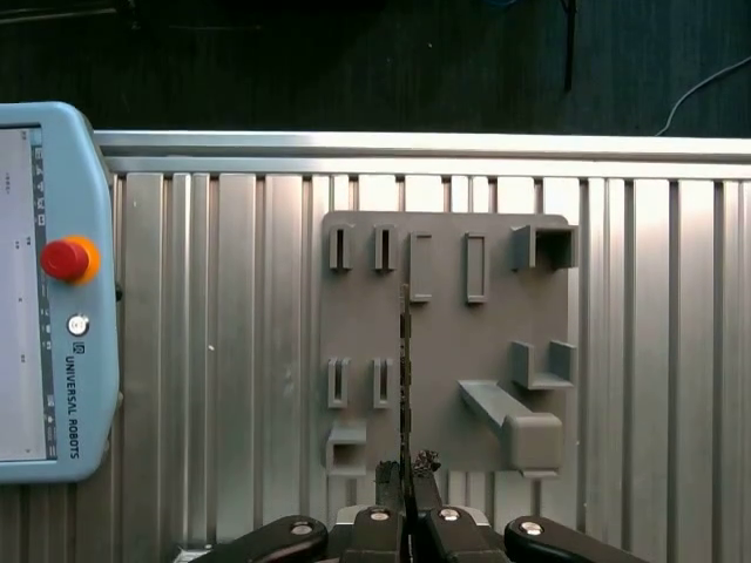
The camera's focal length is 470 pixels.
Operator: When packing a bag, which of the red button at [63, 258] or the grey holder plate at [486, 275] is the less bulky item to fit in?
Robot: the red button
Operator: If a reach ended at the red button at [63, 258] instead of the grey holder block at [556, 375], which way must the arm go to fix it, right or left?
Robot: right
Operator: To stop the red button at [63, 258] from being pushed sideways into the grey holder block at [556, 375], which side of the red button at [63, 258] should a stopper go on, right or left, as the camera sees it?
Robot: right
